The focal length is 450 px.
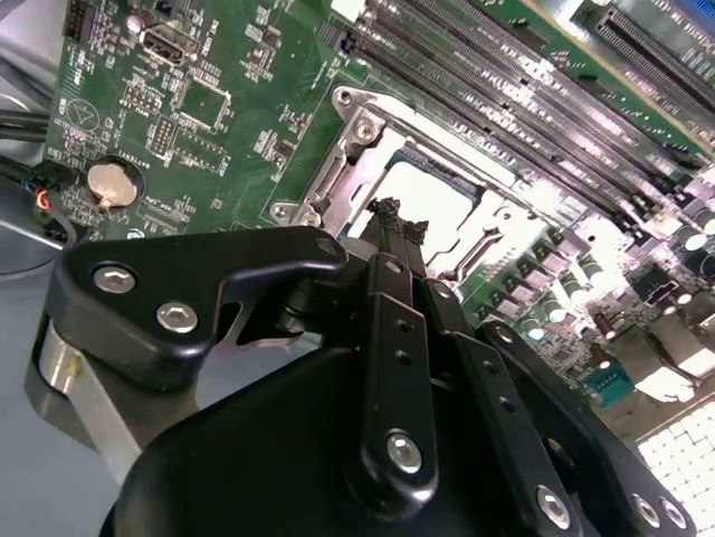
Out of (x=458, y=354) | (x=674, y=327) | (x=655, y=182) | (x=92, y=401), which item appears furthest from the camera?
(x=674, y=327)

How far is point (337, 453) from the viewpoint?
0.066 metres

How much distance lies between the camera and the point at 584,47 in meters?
0.125

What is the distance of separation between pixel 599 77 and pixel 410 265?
8.5cm

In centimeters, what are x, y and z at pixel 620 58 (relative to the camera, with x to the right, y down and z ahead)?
(9.3, -7.3, 15.4)

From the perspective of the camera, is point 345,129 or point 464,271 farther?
point 464,271

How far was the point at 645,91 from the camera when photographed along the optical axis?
0.533ft

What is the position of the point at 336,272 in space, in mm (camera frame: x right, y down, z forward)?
(-5, 2, 112)

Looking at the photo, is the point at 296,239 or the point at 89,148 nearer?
the point at 296,239

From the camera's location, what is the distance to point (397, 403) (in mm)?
71

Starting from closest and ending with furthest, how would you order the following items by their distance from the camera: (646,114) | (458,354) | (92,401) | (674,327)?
1. (92,401)
2. (458,354)
3. (646,114)
4. (674,327)

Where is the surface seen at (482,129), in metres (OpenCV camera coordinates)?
(0.048, -0.052, 0.169)

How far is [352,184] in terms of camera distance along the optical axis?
17.8 cm

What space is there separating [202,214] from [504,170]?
0.130 metres

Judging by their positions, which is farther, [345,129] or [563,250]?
[563,250]

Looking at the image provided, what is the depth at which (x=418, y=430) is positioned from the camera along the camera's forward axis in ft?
0.221

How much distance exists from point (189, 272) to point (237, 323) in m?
0.019

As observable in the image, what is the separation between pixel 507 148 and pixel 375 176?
0.172ft

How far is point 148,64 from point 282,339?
0.395 feet

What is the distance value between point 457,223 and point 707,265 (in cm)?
11.2

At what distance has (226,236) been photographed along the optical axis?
97 millimetres

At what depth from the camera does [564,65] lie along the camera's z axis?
14.6 centimetres

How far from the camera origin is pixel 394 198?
0.178m
